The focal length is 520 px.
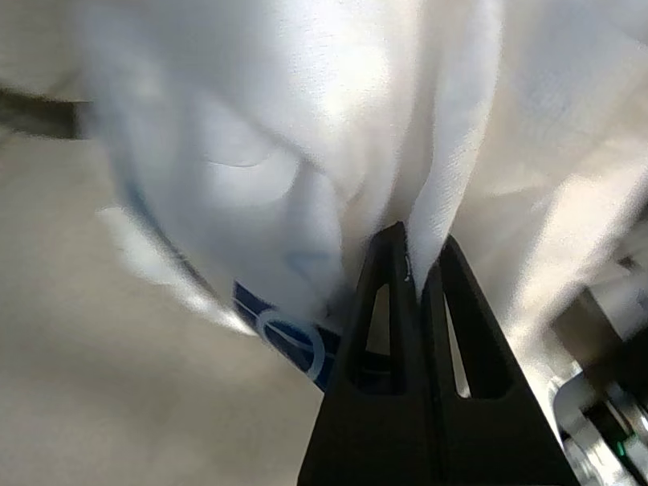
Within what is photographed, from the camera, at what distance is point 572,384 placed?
417 millimetres

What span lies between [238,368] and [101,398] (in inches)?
6.35

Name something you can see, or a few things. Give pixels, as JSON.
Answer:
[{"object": "white T-shirt", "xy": [333, 87]}]

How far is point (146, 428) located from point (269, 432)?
0.505 feet

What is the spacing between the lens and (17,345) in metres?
0.59

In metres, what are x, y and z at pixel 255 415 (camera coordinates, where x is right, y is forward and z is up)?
(-0.088, 0.682, -0.226)

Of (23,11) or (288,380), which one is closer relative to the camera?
(23,11)

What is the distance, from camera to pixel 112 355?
0.62 metres

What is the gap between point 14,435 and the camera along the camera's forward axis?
63.0 centimetres

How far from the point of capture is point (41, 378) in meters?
0.61

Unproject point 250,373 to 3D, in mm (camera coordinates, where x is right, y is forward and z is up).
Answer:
(-92, 659, -165)

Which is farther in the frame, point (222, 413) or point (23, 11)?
point (222, 413)

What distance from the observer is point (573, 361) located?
41.0 centimetres

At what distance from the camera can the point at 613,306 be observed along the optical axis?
39.3 centimetres

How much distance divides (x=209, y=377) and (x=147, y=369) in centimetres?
7.2

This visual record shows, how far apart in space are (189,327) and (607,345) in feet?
1.46

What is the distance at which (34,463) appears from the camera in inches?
25.49
